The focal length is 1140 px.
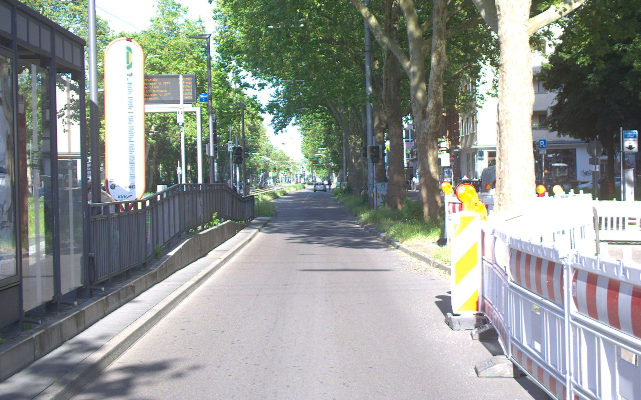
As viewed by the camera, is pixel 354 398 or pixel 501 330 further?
pixel 501 330

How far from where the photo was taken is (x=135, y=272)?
579 inches

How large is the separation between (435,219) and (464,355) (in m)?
20.3

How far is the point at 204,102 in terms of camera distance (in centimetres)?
2600

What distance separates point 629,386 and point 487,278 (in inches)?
252

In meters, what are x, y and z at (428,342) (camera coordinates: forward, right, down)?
(10.88, 1.05, 1.38)

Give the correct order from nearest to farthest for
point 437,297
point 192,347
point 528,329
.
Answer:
point 528,329 → point 192,347 → point 437,297

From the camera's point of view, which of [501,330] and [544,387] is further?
[501,330]

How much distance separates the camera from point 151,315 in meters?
12.2

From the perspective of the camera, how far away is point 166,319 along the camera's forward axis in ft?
40.9

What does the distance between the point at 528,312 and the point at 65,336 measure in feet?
13.1

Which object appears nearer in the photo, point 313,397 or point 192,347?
point 313,397

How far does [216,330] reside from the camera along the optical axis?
11.8 meters

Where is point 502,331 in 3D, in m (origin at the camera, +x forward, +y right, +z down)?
(10.93, 1.76, 1.29)

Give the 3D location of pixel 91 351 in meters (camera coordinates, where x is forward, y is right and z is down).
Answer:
(9.65, -1.91, 1.30)

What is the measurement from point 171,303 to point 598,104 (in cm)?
4931

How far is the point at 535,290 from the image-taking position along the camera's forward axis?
26.5 ft

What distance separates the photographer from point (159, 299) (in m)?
13.8

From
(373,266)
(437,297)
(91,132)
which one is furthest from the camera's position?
(373,266)

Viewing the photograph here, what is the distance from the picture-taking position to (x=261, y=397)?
8.16 m

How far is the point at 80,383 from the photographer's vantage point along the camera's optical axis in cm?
814

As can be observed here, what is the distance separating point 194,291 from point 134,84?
300 cm

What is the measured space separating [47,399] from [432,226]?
68.2 feet
